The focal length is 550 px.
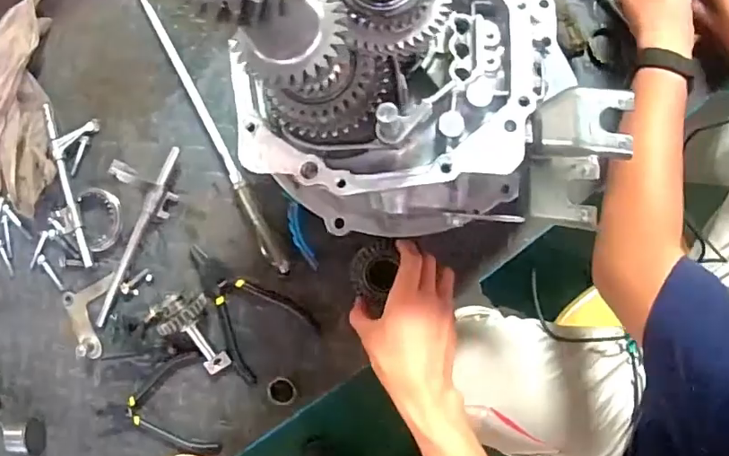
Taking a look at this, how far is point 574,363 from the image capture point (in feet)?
1.95

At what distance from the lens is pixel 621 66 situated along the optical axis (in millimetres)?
613

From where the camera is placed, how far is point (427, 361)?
484 millimetres

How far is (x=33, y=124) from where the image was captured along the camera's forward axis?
1.949ft

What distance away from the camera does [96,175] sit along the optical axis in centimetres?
60.2

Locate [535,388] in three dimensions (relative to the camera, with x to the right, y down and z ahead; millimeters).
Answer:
(185, 166, 554)

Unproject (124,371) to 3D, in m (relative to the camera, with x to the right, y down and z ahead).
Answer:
(-0.285, 0.165, 0.595)

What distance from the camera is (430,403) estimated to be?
1.537 feet

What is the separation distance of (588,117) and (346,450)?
1.07 metres

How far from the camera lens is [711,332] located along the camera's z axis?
38.6 cm

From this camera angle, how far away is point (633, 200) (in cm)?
46.1

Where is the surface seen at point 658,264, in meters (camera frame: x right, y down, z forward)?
(0.255, 0.024, 0.430)

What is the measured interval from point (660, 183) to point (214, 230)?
18.31 inches

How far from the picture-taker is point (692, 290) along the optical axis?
1.376 feet

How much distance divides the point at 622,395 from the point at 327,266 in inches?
16.47
